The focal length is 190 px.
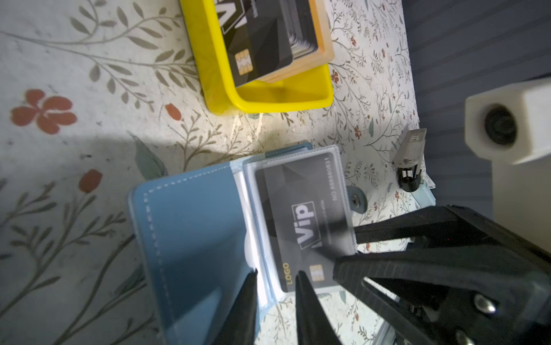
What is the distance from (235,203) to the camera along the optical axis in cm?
10.2

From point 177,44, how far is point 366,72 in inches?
11.17

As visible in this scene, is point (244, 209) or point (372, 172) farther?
point (372, 172)

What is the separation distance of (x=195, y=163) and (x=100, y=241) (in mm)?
54

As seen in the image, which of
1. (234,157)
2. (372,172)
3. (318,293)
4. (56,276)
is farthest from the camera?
(372,172)

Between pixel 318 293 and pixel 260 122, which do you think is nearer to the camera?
pixel 318 293

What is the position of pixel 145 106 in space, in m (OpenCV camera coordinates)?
(-0.066, -0.032, 0.100)

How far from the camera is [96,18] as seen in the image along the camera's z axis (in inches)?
3.51

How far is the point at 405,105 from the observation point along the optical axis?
0.434m

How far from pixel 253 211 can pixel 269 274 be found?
37 mm

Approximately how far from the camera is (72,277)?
78mm

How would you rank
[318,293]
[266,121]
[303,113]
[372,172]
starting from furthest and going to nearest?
1. [372,172]
2. [303,113]
3. [266,121]
4. [318,293]

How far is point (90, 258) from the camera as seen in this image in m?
0.082

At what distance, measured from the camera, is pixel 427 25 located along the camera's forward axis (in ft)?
1.645

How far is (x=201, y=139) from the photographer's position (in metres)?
0.118

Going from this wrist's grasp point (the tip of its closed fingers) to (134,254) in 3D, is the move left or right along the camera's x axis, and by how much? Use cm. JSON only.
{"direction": "left", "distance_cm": 6.7}

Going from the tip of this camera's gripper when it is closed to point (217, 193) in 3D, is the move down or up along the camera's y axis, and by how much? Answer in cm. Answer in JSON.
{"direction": "up", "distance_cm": 4.1}

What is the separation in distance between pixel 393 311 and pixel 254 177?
0.097 metres

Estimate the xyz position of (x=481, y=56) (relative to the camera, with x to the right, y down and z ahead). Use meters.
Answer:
(0.478, -0.251, 0.445)

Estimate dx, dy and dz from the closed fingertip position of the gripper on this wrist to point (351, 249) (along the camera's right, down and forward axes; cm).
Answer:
(4.1, -1.2, 0.7)

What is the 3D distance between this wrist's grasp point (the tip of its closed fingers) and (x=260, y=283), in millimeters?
20

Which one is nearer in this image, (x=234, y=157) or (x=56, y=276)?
(x=56, y=276)

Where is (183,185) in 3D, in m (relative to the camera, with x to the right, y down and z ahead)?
(-0.037, 0.005, 0.080)

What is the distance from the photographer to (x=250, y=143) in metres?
0.143

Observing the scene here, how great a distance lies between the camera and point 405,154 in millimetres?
355

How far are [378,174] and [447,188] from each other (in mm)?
390

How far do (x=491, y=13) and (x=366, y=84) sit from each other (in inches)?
16.21
